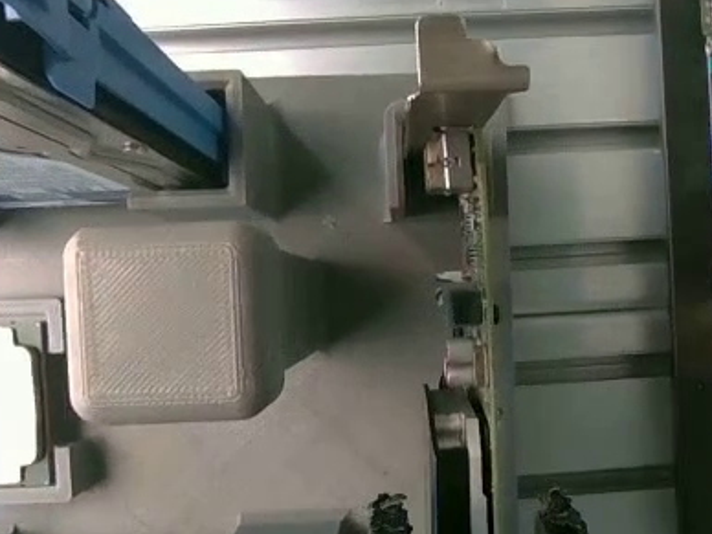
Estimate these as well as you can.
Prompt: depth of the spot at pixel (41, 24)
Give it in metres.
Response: 0.109 m.

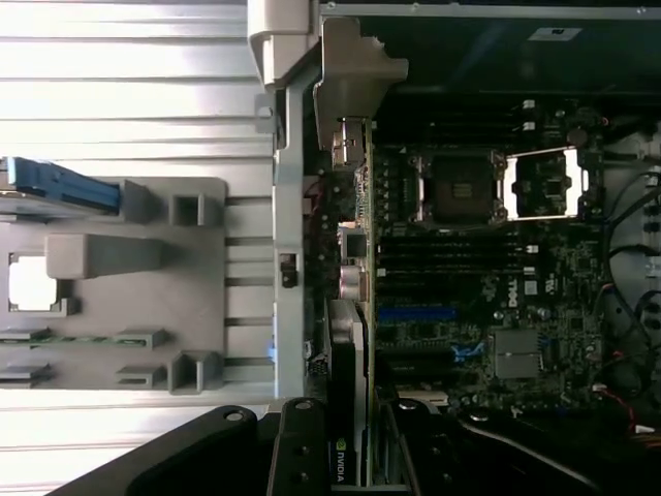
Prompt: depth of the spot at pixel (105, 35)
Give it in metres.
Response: 0.397 m.

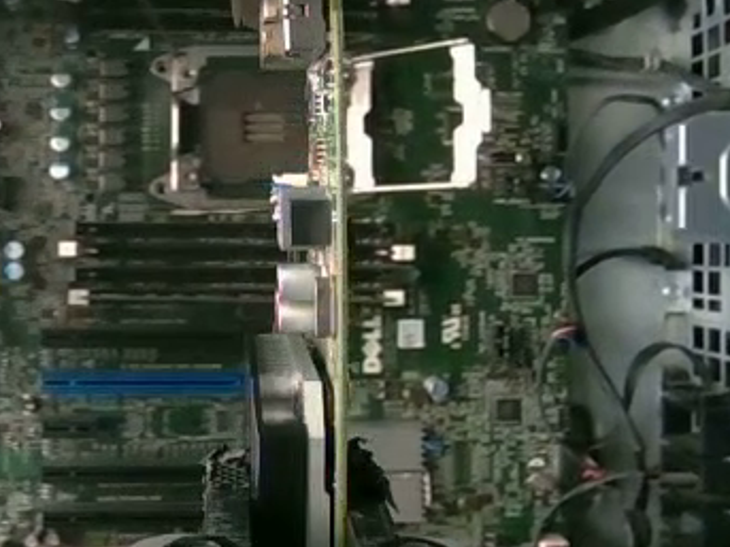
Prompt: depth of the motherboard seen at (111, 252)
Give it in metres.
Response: 0.368 m.

